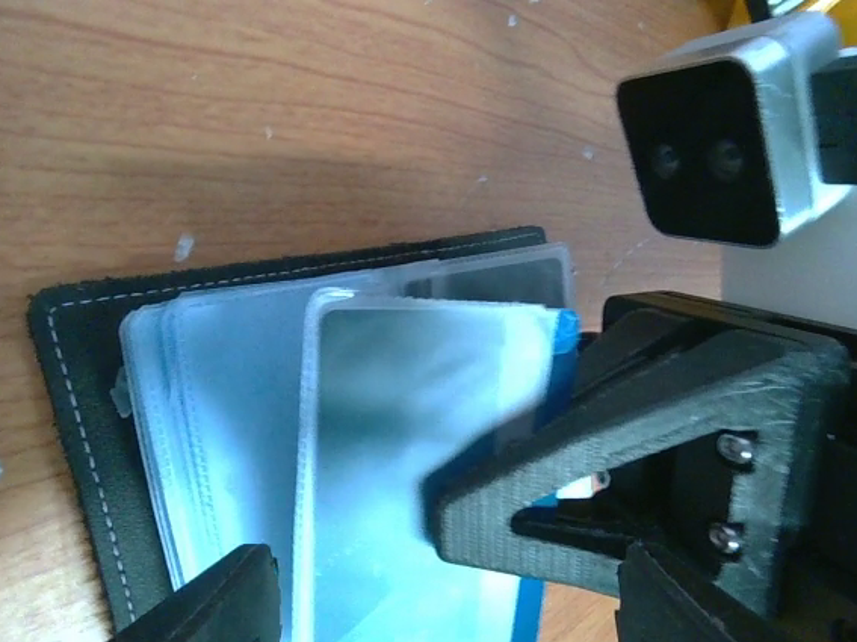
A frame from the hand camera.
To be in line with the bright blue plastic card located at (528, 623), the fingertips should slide 2 centimeters to the right.
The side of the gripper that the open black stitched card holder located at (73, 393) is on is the left.
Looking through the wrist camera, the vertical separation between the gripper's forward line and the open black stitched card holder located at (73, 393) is 2 centimeters up.
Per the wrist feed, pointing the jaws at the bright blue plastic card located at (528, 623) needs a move down.
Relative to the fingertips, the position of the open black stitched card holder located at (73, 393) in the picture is higher.
